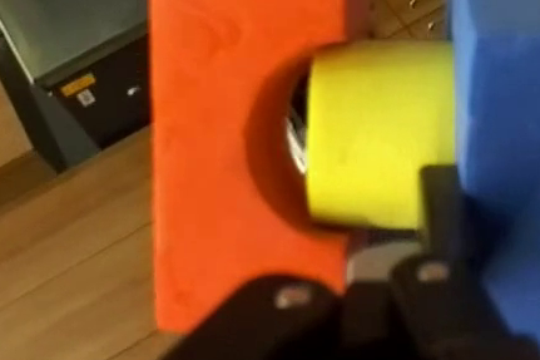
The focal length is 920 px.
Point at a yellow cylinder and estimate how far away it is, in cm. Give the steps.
Location: (382, 131)
Edge pixels: (379, 40), (379, 227)
Apparent size = 227 - 40 = 187 px
Actual size: about 3.5 cm
Depth = focal length * actual size / apparent size = 920 * 3.5 / 187 = 17.2 cm
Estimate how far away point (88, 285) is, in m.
2.483
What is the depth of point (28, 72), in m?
2.434
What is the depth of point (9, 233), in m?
2.523
